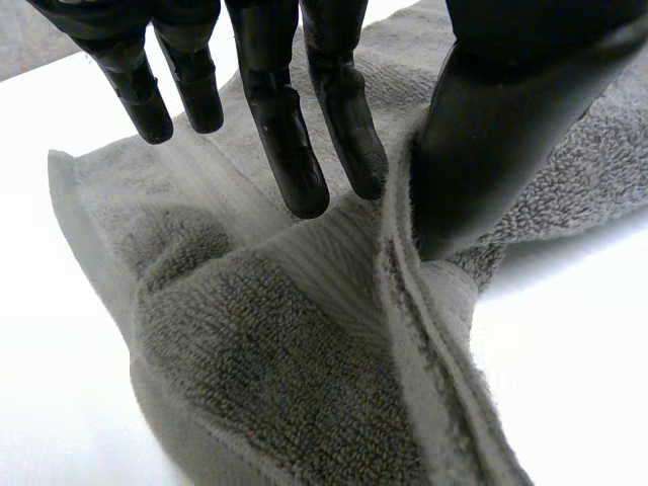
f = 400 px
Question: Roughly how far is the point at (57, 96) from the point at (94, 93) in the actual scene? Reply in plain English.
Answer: Measured point to point, the point at (57, 96) and the point at (94, 93) are 52 millimeters apart.

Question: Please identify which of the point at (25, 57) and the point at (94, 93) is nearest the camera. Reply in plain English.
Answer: The point at (25, 57) and the point at (94, 93) differ in depth, and the closer of them is the point at (94, 93).

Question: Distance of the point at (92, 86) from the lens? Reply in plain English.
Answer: From the lens, the point at (92, 86) is about 501 millimeters away.

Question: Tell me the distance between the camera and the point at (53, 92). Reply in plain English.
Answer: From the look of it, the point at (53, 92) is 500 millimeters from the camera.

